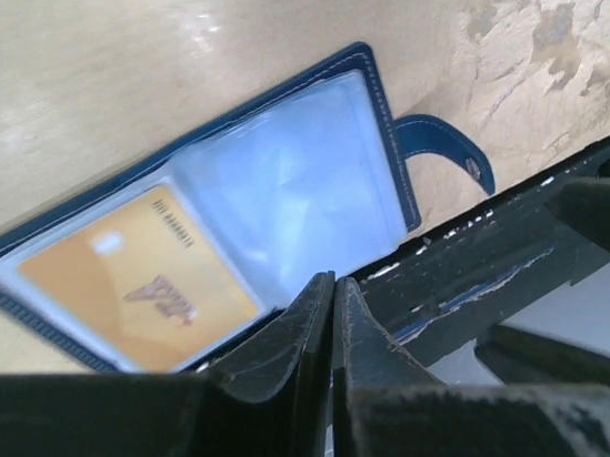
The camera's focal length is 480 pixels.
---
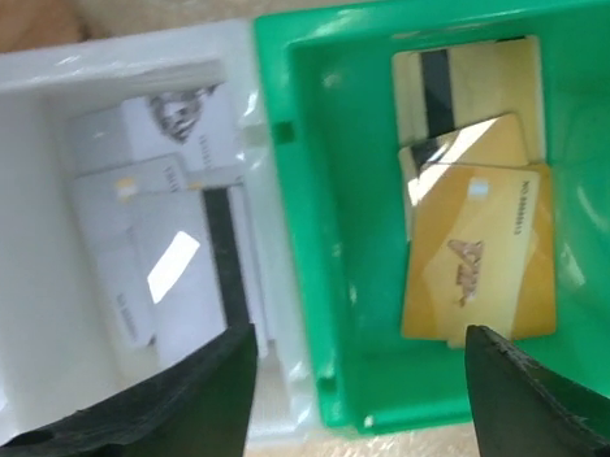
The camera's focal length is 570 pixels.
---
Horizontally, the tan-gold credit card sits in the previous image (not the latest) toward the left.
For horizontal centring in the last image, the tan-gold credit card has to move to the left.
